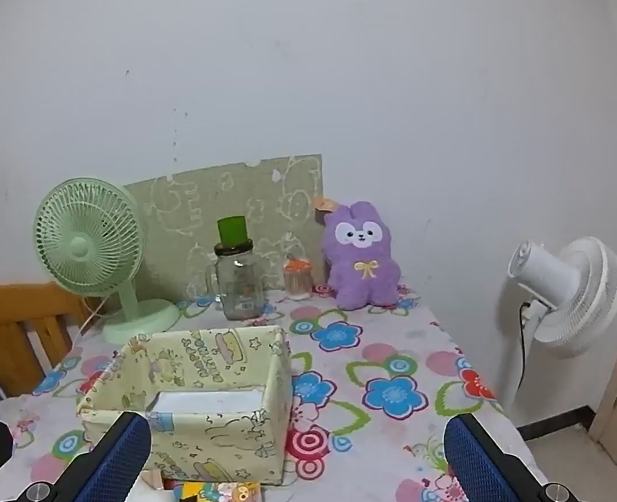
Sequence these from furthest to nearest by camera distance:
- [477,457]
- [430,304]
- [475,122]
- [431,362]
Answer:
[430,304], [475,122], [431,362], [477,457]

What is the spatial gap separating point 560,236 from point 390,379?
2.399ft

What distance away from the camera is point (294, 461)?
314 millimetres

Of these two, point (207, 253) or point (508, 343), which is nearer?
point (207, 253)

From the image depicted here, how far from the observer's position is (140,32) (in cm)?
61.3

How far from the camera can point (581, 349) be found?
0.57 metres

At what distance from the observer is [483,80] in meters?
0.69

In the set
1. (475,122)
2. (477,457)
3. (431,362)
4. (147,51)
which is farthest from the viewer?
(475,122)

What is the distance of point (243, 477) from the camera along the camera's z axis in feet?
0.91

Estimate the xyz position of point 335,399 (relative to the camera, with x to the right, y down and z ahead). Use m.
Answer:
(0.035, 0.180, 0.405)

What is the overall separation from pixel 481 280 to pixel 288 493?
72.8cm

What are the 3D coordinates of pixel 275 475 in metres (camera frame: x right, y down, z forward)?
(-0.029, 0.204, 0.277)

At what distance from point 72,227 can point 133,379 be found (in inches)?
11.45

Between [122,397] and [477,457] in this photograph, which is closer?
[477,457]

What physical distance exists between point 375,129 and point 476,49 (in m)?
0.34

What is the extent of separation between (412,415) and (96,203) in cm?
55.1

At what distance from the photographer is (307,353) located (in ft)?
1.70

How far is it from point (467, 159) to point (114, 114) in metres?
0.79

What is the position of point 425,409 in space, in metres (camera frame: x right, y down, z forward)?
(0.139, 0.180, 0.368)

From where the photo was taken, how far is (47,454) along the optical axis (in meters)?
0.31

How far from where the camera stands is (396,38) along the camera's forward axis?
66.0 centimetres

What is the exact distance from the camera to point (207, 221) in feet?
2.44
